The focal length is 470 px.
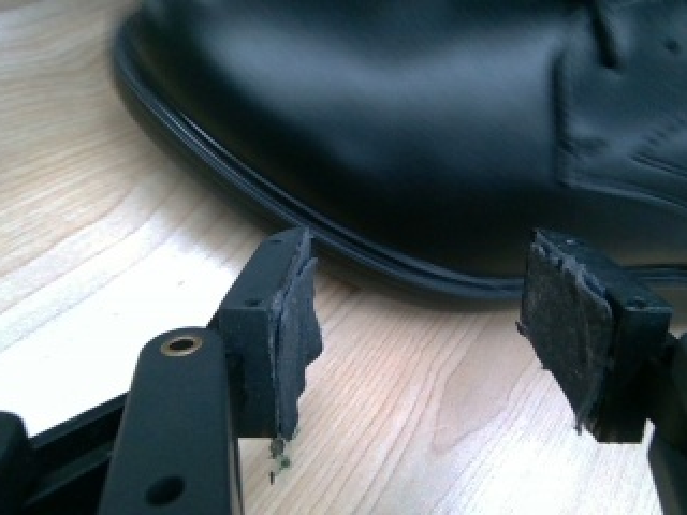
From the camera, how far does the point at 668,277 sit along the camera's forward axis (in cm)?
16.9

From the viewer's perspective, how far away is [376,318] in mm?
162

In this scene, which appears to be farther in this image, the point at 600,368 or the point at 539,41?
the point at 539,41

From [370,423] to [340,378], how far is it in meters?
0.02

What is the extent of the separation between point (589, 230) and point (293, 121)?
0.328 feet

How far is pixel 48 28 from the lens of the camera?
17.2 centimetres

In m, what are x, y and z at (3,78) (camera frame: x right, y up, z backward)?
(-0.111, 0.059, -0.159)

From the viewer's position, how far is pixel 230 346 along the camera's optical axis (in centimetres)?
7.5

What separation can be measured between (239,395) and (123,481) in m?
0.03

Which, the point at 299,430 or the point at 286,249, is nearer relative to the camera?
the point at 286,249

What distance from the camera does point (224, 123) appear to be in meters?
0.14

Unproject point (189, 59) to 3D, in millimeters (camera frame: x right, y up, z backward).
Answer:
(-45, 58, -139)

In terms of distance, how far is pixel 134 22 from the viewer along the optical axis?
149 millimetres

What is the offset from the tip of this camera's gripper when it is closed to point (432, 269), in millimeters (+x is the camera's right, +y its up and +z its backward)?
(13, -2, -43)

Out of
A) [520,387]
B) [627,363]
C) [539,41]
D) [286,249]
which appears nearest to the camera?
[627,363]

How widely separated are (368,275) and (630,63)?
106mm

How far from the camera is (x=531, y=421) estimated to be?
164 mm

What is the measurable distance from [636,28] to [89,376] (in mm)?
190

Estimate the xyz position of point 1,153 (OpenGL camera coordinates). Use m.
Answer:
(-0.104, 0.032, -0.148)

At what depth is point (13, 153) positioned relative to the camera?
0.491ft

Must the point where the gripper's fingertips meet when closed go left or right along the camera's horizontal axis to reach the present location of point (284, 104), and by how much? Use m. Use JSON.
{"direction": "left", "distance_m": 0.034}

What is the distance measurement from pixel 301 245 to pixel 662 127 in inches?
4.90

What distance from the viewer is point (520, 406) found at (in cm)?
16.5

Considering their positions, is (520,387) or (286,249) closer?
(286,249)

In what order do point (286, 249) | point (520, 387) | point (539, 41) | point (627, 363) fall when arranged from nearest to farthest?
point (627, 363)
point (286, 249)
point (539, 41)
point (520, 387)

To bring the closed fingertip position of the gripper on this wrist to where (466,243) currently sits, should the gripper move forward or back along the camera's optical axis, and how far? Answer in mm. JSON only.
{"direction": "forward", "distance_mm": 36}

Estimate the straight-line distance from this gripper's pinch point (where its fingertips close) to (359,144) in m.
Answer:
0.05
